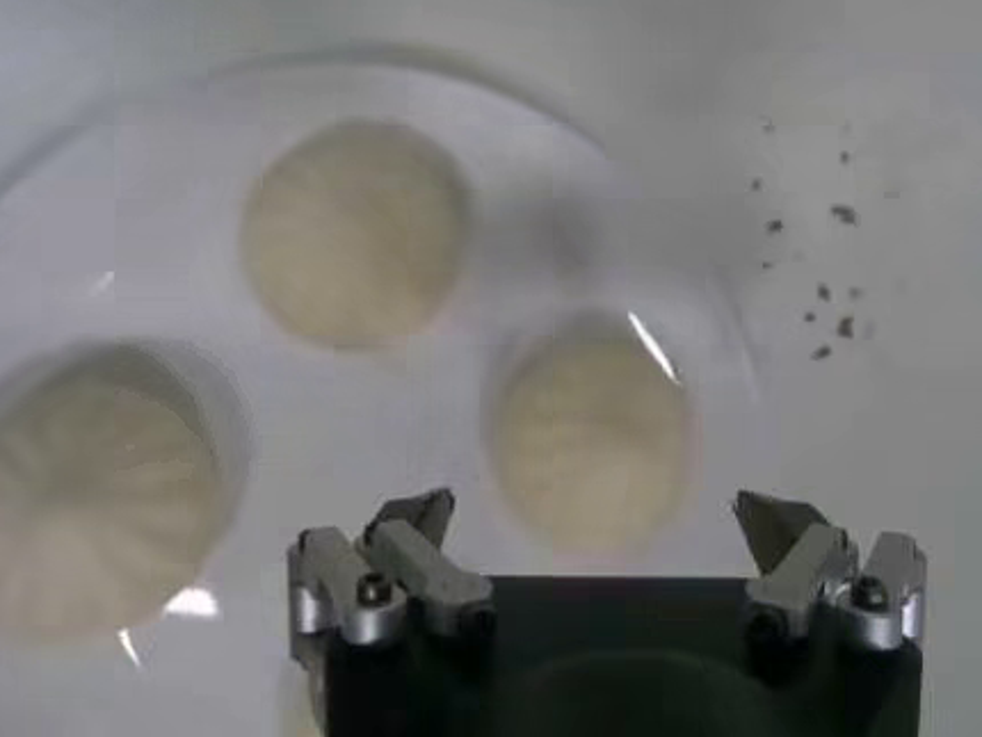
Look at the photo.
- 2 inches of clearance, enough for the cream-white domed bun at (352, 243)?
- no
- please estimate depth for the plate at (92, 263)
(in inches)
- Roughly 10.2 inches.
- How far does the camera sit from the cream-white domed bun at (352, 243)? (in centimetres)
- 29.2 centimetres from the camera.
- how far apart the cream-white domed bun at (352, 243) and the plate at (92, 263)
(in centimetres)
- Approximately 8.9 centimetres.
